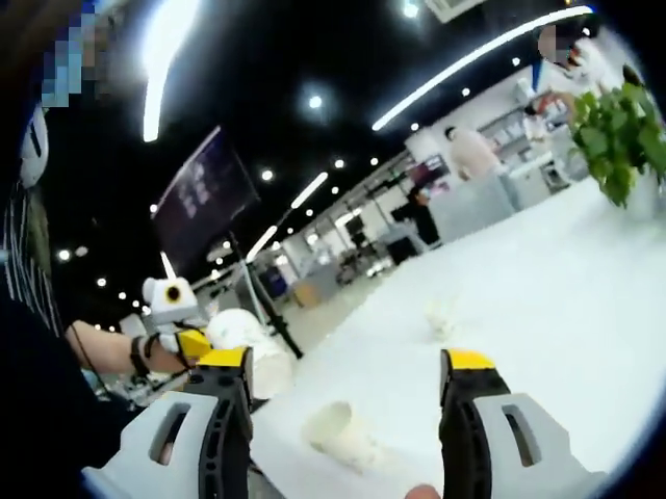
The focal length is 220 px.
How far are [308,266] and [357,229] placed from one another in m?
1.625

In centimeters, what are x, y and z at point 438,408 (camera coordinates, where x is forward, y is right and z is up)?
(24.3, 13.8, -22.6)

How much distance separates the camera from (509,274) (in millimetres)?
454

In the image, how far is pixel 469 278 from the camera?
1.951 feet

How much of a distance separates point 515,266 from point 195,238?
1.060 meters

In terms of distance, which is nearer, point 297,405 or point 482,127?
point 297,405

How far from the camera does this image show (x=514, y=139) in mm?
3111

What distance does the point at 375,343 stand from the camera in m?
0.561

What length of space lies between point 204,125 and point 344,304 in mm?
4053

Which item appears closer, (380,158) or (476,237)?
(476,237)

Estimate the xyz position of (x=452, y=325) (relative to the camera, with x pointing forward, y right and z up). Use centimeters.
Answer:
(38.6, 21.5, -14.4)

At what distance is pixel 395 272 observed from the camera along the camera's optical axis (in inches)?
46.95

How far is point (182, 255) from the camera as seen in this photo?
0.741 m

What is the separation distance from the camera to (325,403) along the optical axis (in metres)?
0.392

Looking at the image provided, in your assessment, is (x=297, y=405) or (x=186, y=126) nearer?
(x=297, y=405)

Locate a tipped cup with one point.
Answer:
[341,431]

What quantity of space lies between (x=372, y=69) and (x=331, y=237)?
4.091 meters

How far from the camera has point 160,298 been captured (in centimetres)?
22.8
